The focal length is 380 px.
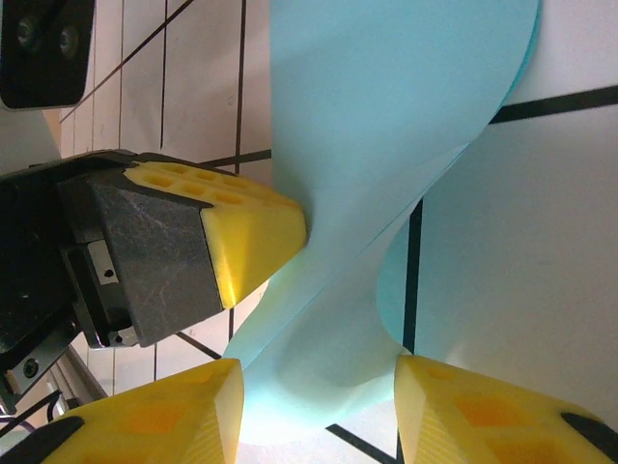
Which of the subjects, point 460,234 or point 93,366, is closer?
point 460,234

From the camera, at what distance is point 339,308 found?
123mm

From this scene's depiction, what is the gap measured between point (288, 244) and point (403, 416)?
0.07 meters

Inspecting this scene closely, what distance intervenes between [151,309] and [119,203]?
36mm

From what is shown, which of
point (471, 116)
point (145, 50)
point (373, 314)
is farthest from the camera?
point (145, 50)

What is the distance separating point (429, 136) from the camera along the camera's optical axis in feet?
0.35

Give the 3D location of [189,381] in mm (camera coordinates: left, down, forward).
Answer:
(24, 30, 78)

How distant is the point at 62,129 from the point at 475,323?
0.62 m

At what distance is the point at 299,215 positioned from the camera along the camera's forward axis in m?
0.14

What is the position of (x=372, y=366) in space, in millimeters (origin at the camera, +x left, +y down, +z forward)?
(-19, 39, 115)

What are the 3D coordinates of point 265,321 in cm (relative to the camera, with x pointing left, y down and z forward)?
(1.6, 3.1, 13.9)

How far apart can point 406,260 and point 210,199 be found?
63 millimetres

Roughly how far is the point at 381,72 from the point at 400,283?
0.07m

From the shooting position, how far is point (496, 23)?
0.09 metres

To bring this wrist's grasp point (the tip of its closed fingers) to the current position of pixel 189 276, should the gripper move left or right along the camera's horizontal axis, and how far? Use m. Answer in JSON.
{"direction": "left", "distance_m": 0.039}

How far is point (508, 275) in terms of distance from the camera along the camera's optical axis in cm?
9.1

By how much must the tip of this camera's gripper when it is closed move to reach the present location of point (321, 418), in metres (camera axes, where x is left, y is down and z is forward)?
(-0.002, 0.024, 0.029)

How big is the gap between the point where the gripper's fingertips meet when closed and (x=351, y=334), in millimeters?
29

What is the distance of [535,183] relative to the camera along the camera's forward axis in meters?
0.09

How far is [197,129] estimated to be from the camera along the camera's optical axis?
8.50 inches

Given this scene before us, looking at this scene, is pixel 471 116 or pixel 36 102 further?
pixel 36 102

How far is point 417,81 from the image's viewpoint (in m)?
0.11

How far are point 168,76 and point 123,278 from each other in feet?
0.58

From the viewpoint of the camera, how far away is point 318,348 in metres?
0.12

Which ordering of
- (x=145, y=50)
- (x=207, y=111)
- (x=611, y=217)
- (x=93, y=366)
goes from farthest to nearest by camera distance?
(x=93, y=366), (x=145, y=50), (x=207, y=111), (x=611, y=217)

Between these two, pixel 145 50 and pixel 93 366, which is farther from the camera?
pixel 93 366

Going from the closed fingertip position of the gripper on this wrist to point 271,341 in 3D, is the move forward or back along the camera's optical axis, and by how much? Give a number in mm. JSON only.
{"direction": "forward", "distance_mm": 37}
